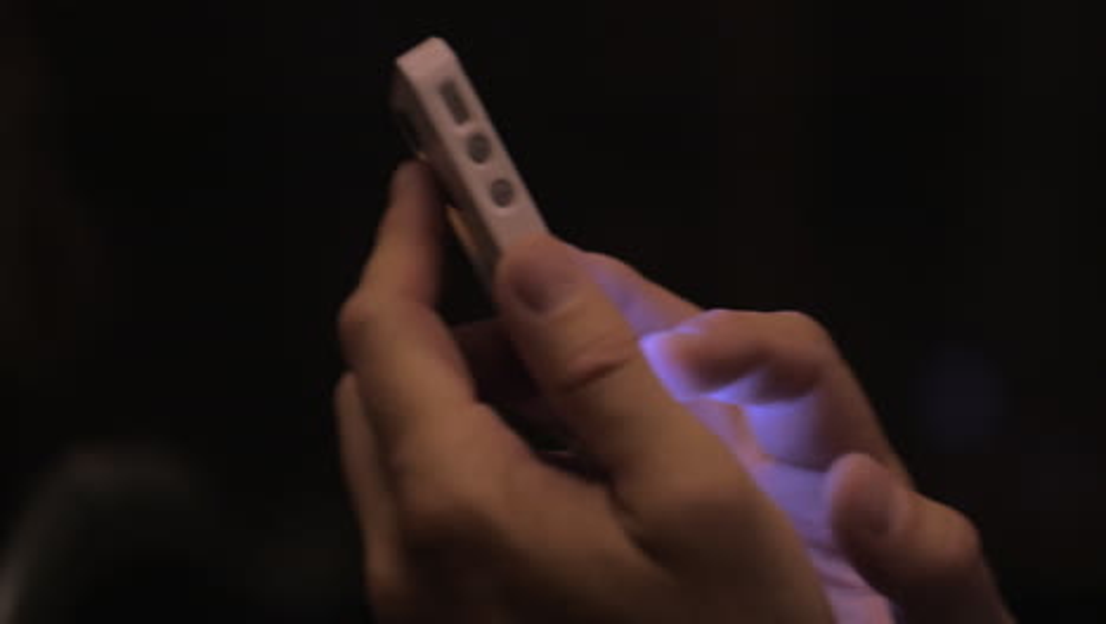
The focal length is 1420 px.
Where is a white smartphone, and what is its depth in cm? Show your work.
Pixel: (462, 154)
Edges: (412, 48), (506, 247)
Span in pixels = √((506 − 412)² + (247 − 48)²) = 220 px
True span ≈ 4.6 cm
Depth = focal length × true span ÷ span in pixels = 1420 × 4.6 ÷ 220 = 29.7 cm
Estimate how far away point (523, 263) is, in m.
0.28
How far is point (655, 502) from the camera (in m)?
0.27
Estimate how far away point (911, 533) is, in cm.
29.2
